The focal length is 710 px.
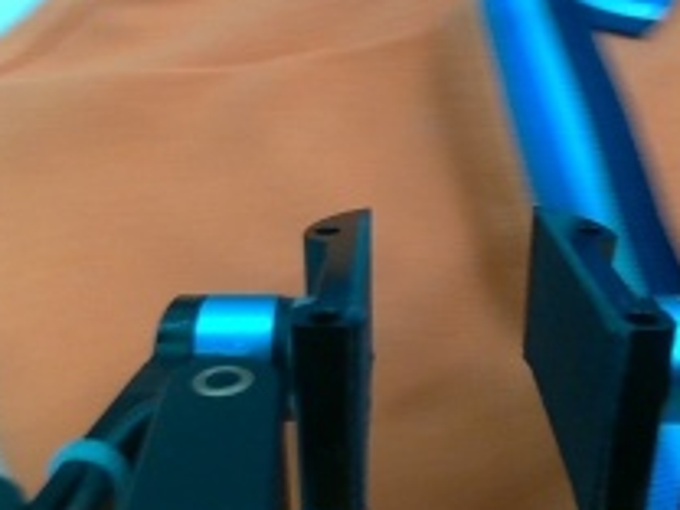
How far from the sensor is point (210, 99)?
16.0cm

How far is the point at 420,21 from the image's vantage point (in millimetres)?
165

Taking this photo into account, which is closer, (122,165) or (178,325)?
(178,325)

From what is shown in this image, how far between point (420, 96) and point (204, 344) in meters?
0.092

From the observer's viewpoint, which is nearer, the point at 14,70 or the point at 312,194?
the point at 312,194

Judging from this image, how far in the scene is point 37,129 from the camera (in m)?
0.160

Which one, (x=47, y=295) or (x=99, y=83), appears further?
(x=99, y=83)

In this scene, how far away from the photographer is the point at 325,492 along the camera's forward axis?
8.2cm

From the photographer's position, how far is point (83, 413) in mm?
127

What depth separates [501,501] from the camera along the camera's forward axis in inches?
4.39

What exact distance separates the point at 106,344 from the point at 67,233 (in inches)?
1.07

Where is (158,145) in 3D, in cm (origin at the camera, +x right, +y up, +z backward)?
(-3.8, 2.3, -15.5)

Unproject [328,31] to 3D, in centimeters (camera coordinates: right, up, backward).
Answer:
(-0.2, 5.2, -16.7)

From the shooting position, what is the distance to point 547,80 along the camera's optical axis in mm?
129

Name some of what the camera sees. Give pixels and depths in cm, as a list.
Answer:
- shirt [187,168]: 15.1 cm

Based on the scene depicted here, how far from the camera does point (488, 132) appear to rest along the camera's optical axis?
0.148m

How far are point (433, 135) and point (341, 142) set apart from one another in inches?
0.76
